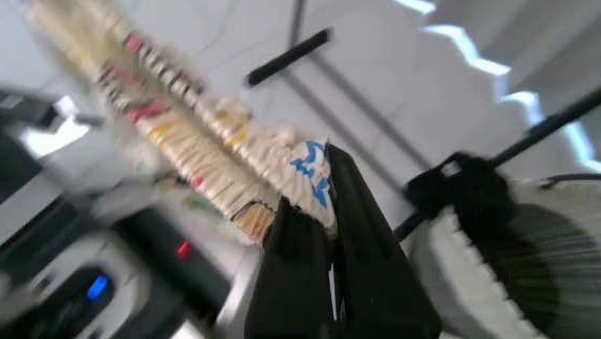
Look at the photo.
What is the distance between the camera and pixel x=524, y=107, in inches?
approx. 53.0 inches
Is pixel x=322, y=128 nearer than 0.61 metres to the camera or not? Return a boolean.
false
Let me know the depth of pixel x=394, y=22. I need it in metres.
approx. 1.418 metres
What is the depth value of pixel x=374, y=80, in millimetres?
approx. 1300 millimetres
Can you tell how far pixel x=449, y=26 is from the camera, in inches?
approx. 55.1 inches
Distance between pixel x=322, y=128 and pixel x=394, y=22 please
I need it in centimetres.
approx. 61.0 centimetres
